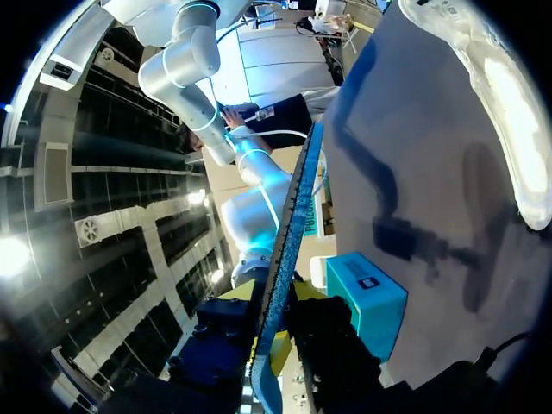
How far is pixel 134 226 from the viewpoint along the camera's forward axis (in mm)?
3869

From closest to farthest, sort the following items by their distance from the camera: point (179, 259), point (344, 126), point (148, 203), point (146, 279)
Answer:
1. point (344, 126)
2. point (146, 279)
3. point (148, 203)
4. point (179, 259)

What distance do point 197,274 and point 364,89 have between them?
6.975 metres

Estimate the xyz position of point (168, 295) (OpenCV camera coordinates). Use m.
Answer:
(-3.327, 2.645, 4.591)

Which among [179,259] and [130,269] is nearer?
[130,269]

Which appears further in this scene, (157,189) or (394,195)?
(157,189)

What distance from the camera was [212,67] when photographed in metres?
0.272

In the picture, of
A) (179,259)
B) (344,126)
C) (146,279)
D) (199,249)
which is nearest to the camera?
(344,126)

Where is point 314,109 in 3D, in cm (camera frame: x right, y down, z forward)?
(28.9, -74.1, 115.2)

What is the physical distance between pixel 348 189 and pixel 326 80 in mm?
2009

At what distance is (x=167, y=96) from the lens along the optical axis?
11.83 inches

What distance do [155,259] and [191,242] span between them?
1.628 metres

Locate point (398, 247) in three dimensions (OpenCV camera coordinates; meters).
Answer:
(0.318, 0.094, 0.382)

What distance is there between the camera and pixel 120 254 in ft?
10.842

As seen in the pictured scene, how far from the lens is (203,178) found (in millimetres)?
6474

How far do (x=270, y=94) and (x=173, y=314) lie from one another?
635.9 centimetres

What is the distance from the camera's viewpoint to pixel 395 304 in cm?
33.3

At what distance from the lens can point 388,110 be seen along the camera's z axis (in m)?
0.319

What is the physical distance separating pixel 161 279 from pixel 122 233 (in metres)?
1.882

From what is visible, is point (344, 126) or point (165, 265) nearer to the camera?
point (344, 126)

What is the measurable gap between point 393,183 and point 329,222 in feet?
4.762

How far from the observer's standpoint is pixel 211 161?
2120mm

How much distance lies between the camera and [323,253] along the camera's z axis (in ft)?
8.378
